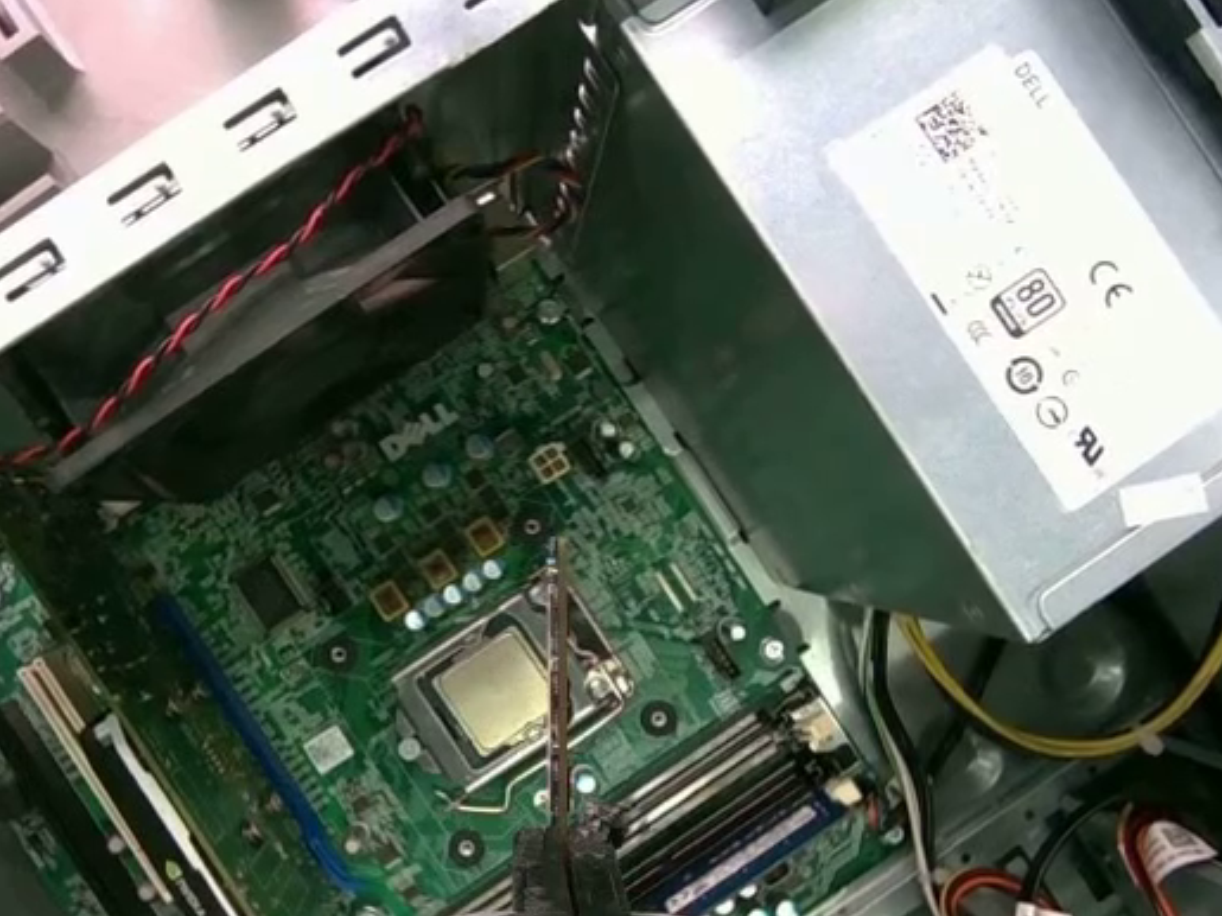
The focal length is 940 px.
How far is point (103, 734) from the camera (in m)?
0.238
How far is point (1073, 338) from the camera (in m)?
0.167
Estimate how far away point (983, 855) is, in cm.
31.1
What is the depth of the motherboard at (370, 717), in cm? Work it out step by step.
Physical span ≈ 24.4 cm
Edge pixels: (71, 915), (701, 500)
Span in the image = √((701 - 71)² + (915 - 500)²) = 754 px
Distance = focal length · physical span / span in the image = 940 · 24.4 / 754 = 30.4 cm
